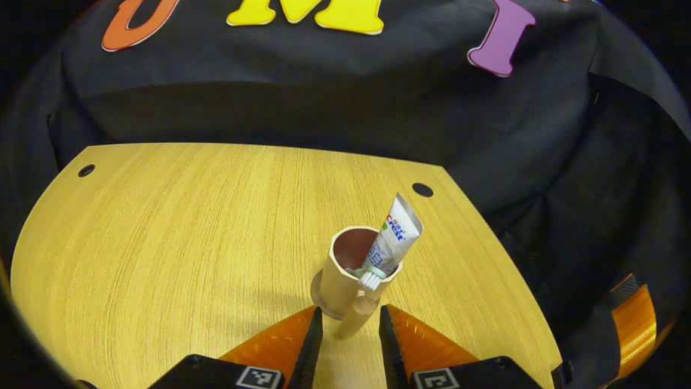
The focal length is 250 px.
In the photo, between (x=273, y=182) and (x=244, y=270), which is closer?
(x=244, y=270)

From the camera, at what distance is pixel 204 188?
13.91 inches

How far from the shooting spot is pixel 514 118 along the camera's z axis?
489 mm

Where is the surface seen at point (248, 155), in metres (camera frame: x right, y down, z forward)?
(-0.195, -0.091, 0.456)

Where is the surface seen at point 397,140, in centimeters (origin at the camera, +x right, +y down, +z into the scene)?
(12.3, -15.1, 56.1)

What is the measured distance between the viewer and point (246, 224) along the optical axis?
1.018 feet

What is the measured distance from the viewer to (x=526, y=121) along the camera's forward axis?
479 mm

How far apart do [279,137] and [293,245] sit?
31.5 centimetres

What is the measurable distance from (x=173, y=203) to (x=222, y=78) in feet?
0.975

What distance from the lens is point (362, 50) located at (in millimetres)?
409

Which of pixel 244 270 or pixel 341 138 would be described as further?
pixel 341 138

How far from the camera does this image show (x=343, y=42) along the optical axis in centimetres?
39.2

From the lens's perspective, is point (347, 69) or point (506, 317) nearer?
point (506, 317)

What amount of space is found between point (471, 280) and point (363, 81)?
466 millimetres

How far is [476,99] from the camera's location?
49.2cm

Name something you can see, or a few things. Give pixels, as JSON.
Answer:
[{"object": "coaster", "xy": [318, 301]}]

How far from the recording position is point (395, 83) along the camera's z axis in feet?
1.528

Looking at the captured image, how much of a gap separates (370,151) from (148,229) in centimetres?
49.1
